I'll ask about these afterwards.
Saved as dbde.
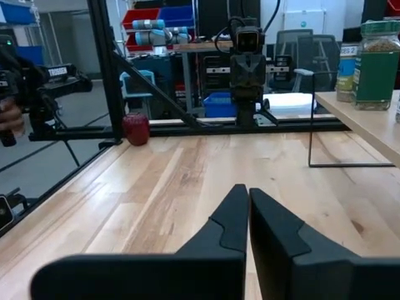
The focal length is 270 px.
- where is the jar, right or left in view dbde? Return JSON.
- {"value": "right"}
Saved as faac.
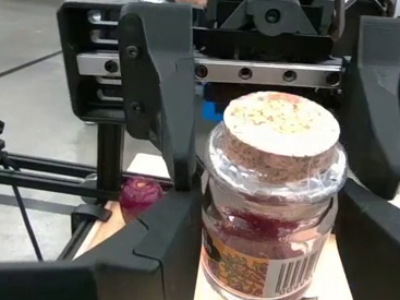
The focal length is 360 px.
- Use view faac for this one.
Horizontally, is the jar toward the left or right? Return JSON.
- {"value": "right"}
